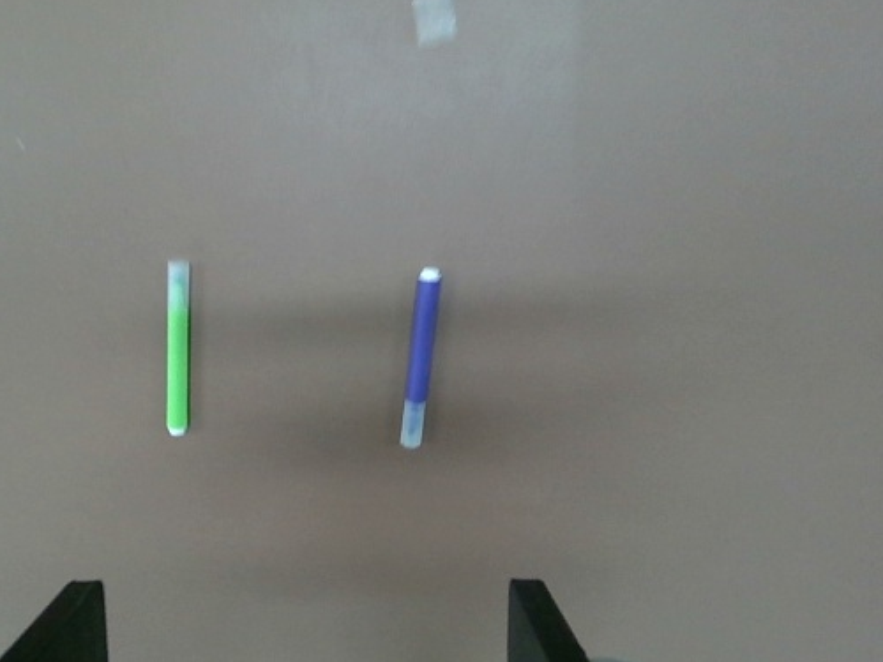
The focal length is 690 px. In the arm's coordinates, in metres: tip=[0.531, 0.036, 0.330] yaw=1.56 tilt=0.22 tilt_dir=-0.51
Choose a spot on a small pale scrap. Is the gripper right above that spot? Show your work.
Small pale scrap: pixel (435, 13)
Going straight down, the gripper lands at: (386, 296)
Gap right in the image ~ 0.032 m
Gap up in the image ~ 0.182 m
Image right, in the arm's axes = (cos(yaw), sin(yaw)) = (cos(1.56), sin(1.56)) = (0.011, 1.000)
Image up, in the arm's axes = (-sin(yaw), cos(yaw)) = (-1.000, 0.011)
Move = gap right * image right + gap up * image up = 0.032 * (0.011, 1.000) + 0.182 * (-1.000, 0.011) = (-0.182, 0.034) m
Target = tip + move = (0.531, 0.036) + (-0.182, 0.034) = (0.349, 0.070) m
Distance to move = sqrt((-0.182)**2 + 0.034**2) = 0.185 m
Lined up (within 0.02 m)? 0.185 >= 0.02, so no
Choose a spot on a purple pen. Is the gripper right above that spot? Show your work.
Purple pen: pixel (426, 304)
Going straight down, the gripper lands at: (386, 296)
Gap right in the image ~ 0.028 m
Gap up in the image ~ -0.005 m
Image right, in the arm's axes = (cos(yaw), sin(yaw)) = (cos(1.56), sin(1.56)) = (0.011, 1.000)
Image up, in the arm's axes = (-sin(yaw), cos(yaw)) = (-1.000, 0.011)
Move = gap right * image right + gap up * image up = 0.028 * (0.011, 1.000) + (-0.005) * (-1.000, 0.011) = (0.005, 0.028) m
Target = tip + move = (0.531, 0.036) + (0.005, 0.028) = (0.536, 0.064) m
Distance to move = sqrt(0.005**2 + 0.028**2) = 0.028 m
Lined up (within 0.02 m)? 0.028 >= 0.02, so no
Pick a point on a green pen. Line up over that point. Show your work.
Green pen: pixel (179, 269)
Going straight down, the gripper lands at: (386, 296)
Gap right in the image ~ -0.146 m
Gap up in the image ~ 0.020 m
Image right, in the arm's axes = (cos(yaw), sin(yaw)) = (cos(1.56), sin(1.56)) = (0.011, 1.000)
Image up, in the arm's axes = (-sin(yaw), cos(yaw)) = (-1.000, 0.011)
Move = gap right * image right + gap up * image up = -0.146 * (0.011, 1.000) + 0.020 * (-1.000, 0.011) = (-0.022, -0.146) m
Target = tip + move = (0.531, 0.036) + (-0.022, -0.146) = (0.509, -0.110) m
Distance to move = sqrt((-0.022)**2 + (-0.146)**2) = 0.148 m
Lined up to begin with (within 0.02 m)? 0.148 >= 0.02, so no
